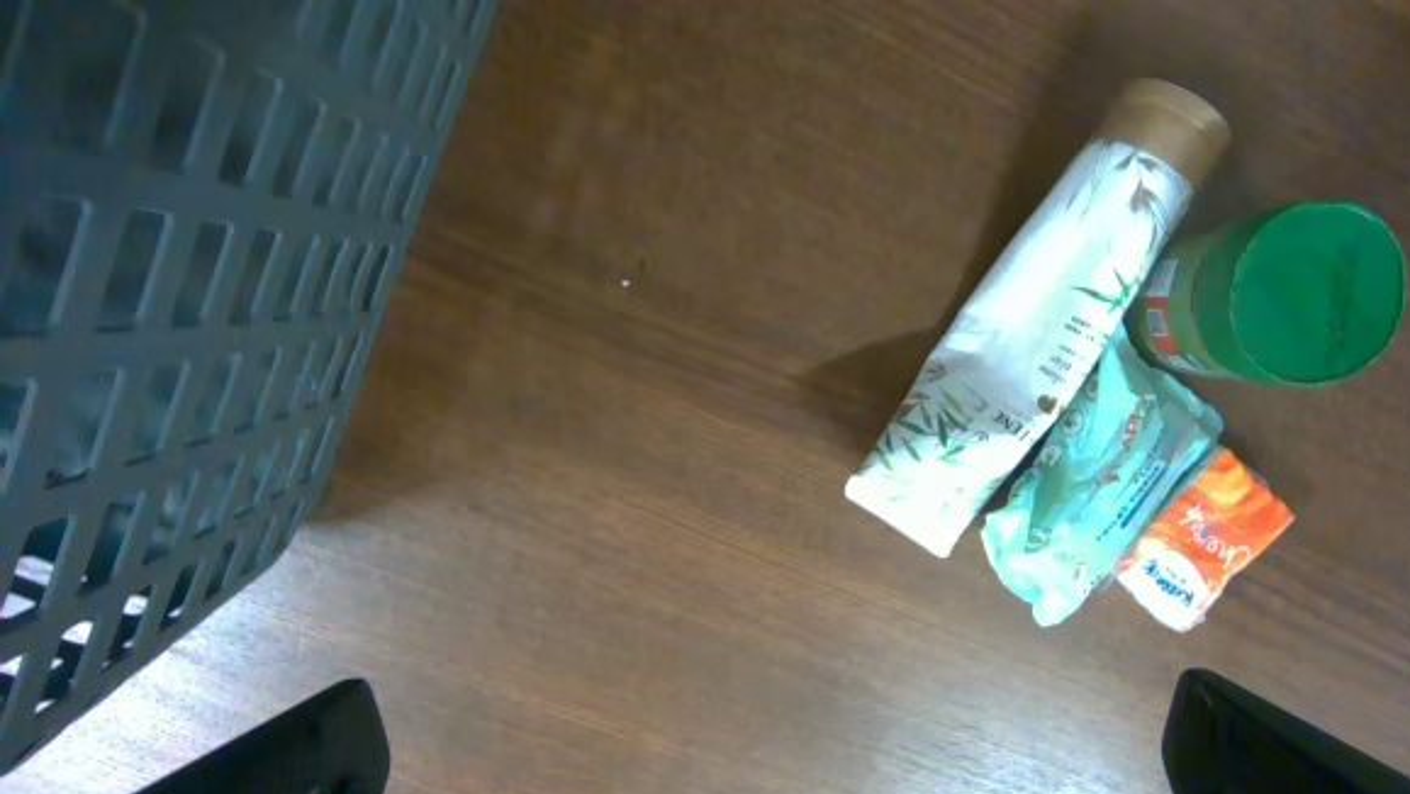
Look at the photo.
Input: Find the depth of the tube at x=1024, y=354. (in cm)
Output: 33
Input: What's the actual width across the lid at x=1316, y=293, in cm?
Output: 6
Input: Ranking the lid at x=1316, y=293 and the basket at x=198, y=293 by distance from the camera, which comes out farther?
Output: lid
